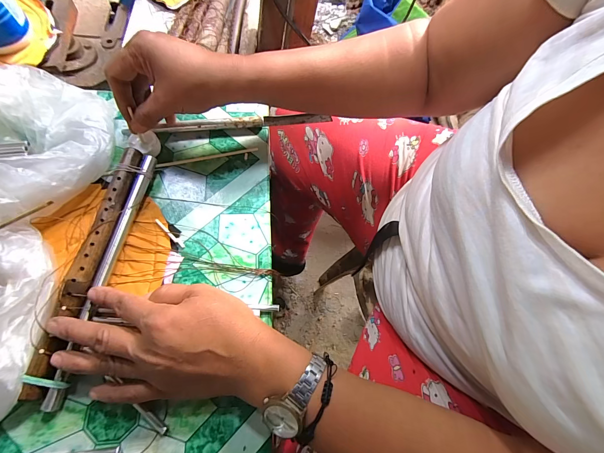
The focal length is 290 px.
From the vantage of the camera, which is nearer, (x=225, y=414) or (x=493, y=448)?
(x=493, y=448)

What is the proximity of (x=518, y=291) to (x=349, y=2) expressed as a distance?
130.6cm

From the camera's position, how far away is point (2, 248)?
23.2cm

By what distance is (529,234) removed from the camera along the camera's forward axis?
172mm

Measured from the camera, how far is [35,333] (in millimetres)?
233

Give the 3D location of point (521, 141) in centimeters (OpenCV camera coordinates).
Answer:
(13.9, -5.4, 18.2)

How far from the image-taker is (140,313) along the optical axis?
220 millimetres

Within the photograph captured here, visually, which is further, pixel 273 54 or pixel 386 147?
pixel 386 147

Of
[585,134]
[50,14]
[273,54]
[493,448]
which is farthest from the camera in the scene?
[50,14]

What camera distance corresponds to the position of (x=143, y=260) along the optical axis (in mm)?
277

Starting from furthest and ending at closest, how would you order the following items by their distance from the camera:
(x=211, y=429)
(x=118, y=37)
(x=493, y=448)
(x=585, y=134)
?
(x=118, y=37), (x=211, y=429), (x=493, y=448), (x=585, y=134)

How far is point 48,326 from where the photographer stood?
22.9cm

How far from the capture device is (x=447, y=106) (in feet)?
1.006

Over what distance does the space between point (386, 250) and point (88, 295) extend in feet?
1.052

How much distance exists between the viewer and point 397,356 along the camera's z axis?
35.8 centimetres

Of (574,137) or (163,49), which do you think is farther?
(163,49)

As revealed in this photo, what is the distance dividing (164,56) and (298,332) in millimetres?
753

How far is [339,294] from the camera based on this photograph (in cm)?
88.0

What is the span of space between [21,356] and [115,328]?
0.246 feet

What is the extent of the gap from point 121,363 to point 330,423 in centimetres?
16.5

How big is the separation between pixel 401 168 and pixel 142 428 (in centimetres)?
41.3

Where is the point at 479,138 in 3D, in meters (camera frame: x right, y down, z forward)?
(0.132, -0.065, 0.213)

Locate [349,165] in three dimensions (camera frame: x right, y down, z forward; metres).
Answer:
(0.073, -0.093, 0.437)
